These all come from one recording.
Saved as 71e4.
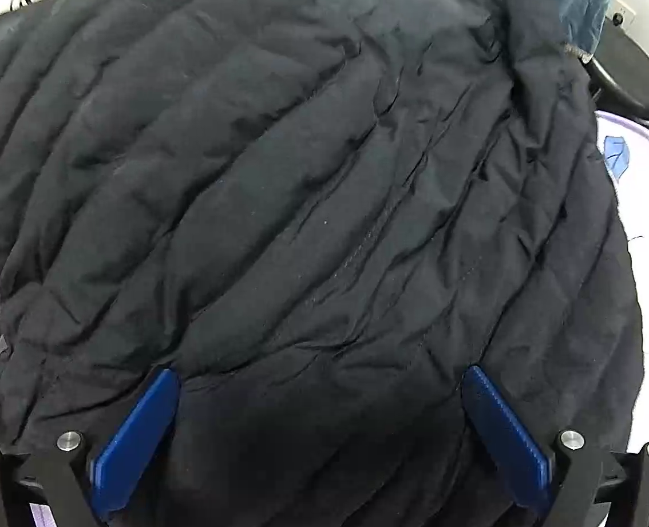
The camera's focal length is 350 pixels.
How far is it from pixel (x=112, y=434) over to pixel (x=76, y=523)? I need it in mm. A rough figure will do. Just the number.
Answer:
32
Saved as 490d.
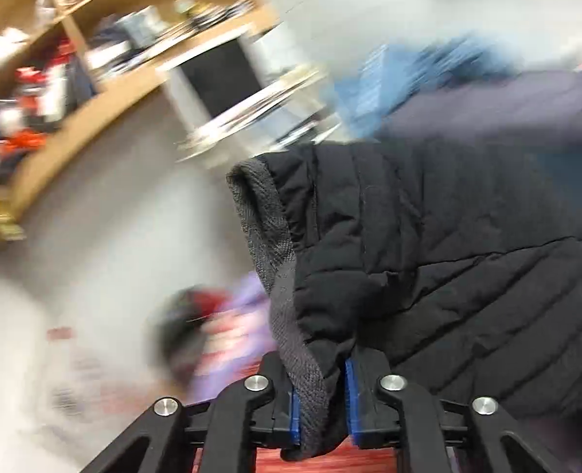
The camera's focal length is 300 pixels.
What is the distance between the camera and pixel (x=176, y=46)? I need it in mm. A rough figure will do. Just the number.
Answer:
846
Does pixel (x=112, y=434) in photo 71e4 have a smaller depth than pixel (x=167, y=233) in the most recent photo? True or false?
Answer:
True.
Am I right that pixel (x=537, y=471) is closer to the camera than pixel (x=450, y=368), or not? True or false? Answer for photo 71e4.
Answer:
True.
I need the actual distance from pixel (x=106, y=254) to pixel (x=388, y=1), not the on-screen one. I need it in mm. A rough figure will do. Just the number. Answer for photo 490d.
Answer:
1944
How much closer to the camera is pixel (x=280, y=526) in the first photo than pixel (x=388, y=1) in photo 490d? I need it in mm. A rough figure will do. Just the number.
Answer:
1157
